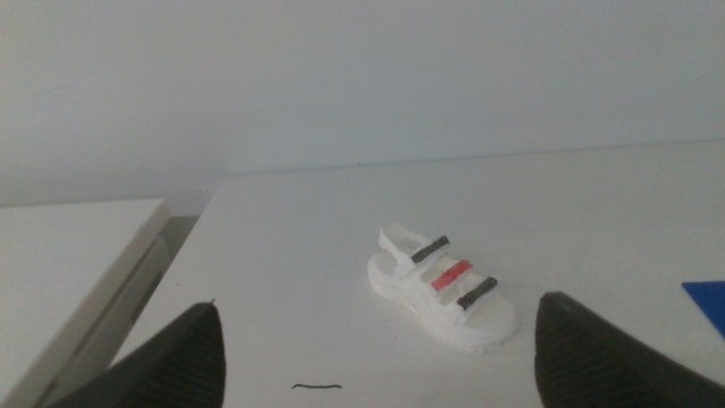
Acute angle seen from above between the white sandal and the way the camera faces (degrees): 40
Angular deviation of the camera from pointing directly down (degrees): 62
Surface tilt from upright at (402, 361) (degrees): 90
